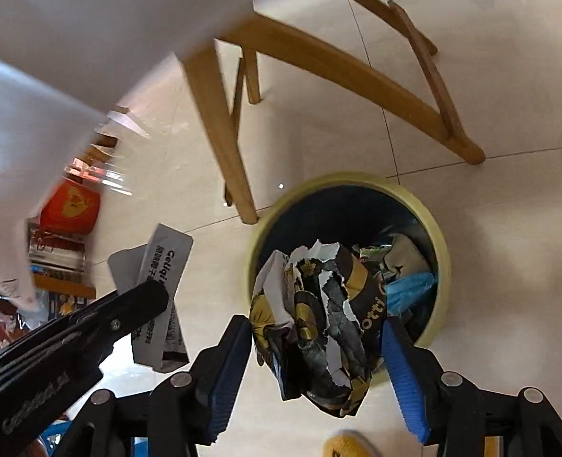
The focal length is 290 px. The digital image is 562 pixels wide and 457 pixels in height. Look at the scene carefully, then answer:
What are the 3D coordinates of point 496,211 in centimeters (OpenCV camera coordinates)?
(39.1, -3.8, 42.5)

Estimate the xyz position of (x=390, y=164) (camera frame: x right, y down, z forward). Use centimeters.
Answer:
(21.8, -13.2, 54.8)

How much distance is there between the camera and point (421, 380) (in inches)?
2.74

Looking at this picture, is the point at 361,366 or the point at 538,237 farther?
the point at 538,237

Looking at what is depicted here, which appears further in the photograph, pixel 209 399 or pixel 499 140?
pixel 499 140

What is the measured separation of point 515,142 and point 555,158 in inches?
3.82

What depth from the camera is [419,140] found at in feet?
1.730

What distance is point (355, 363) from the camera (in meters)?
0.105

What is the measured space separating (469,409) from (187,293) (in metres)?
0.777

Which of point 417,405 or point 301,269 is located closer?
point 417,405

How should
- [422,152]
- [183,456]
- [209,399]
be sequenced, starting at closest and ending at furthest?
[183,456], [209,399], [422,152]

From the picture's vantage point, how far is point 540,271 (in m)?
0.360

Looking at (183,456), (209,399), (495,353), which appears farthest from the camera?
(495,353)

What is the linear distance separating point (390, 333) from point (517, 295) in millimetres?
468

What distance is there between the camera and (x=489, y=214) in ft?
1.413

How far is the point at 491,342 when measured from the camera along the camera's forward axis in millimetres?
373

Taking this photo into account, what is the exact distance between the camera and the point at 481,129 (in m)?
0.463

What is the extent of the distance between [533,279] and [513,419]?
50.2 cm

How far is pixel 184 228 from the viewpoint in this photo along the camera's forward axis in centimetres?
82.4

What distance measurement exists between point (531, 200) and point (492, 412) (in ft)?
1.776

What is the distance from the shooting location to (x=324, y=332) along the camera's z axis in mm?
113

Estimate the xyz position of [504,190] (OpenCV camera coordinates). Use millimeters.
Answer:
(413, -80, 422)

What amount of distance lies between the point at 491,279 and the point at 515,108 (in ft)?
1.237
